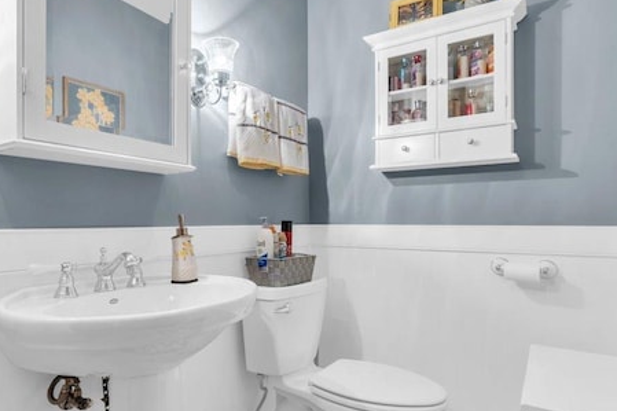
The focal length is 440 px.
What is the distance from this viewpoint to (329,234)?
2279 millimetres

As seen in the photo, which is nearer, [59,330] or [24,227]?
[59,330]

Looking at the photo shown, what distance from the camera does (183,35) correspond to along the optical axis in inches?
56.7

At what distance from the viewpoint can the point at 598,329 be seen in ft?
5.62

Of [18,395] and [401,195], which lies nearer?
[18,395]

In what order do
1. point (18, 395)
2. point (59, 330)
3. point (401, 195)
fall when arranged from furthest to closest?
point (401, 195)
point (18, 395)
point (59, 330)

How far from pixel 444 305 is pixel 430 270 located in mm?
164

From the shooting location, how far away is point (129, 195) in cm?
137

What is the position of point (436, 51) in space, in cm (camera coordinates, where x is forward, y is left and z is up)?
(194, -52, 64)

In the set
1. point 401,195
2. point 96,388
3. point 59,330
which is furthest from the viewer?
point 401,195

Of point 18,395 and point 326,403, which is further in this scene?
point 326,403

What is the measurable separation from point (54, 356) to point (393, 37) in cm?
181

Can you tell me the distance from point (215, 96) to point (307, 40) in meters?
0.91

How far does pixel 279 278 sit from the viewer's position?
1728mm

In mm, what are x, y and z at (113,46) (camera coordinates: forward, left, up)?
(1289, 580, 472)

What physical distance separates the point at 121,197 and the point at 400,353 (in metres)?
1.43

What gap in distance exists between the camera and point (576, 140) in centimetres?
180

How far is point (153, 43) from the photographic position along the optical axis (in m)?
1.38

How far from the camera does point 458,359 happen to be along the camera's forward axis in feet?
6.36

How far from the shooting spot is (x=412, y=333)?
2.04m

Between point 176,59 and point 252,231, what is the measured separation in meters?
0.76

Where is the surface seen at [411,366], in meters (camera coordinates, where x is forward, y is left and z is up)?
(2.03, -0.46, -0.73)

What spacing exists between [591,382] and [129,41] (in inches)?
62.2
